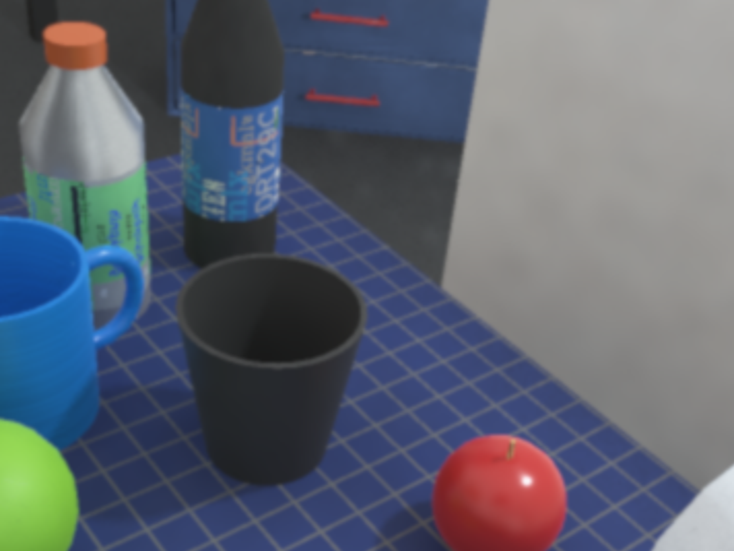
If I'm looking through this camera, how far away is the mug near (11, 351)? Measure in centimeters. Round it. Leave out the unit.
48
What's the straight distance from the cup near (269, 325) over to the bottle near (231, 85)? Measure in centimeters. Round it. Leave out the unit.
14
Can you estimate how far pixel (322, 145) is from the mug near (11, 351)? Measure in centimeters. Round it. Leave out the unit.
169
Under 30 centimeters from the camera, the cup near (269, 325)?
No
